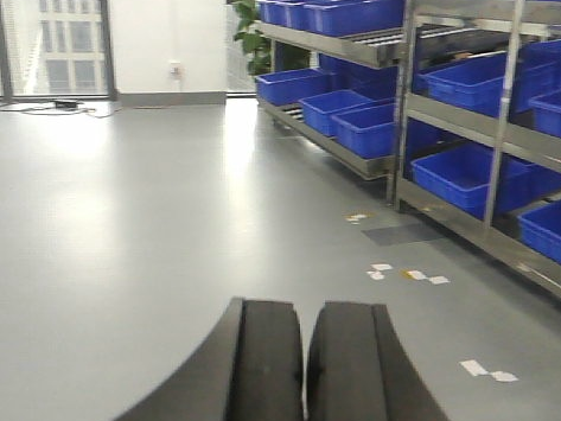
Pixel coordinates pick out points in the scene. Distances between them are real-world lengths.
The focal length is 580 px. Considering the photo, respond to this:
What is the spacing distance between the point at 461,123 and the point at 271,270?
95.1 cm

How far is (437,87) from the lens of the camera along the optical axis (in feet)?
8.049

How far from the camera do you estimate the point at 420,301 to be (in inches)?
76.53

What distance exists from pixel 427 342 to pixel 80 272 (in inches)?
48.01

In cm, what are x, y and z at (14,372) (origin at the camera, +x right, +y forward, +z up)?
(-69.4, 155.9, -42.6)

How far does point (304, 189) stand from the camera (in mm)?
3024

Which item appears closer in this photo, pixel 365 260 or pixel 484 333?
pixel 484 333

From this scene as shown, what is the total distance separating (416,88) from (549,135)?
0.850 m

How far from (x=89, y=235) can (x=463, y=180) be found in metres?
1.634

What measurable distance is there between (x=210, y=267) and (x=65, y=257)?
547mm

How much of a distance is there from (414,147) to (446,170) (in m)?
0.212

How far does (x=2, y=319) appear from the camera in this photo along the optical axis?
1.802 m

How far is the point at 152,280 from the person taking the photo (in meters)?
2.056

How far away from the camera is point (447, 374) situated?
5.197ft

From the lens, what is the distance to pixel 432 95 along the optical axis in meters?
2.528

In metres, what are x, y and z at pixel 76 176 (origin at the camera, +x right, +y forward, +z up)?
(-1.084, 3.160, 0.184)

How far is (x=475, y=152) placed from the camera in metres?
2.641

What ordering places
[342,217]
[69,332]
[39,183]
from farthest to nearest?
[39,183], [342,217], [69,332]

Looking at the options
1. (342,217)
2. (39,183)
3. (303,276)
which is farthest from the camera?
(39,183)

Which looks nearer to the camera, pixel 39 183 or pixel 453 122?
pixel 453 122

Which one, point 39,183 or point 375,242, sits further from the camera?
point 39,183

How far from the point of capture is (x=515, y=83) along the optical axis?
6.902 ft

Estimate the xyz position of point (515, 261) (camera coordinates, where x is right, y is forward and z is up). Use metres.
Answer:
(0.838, 2.078, -0.181)
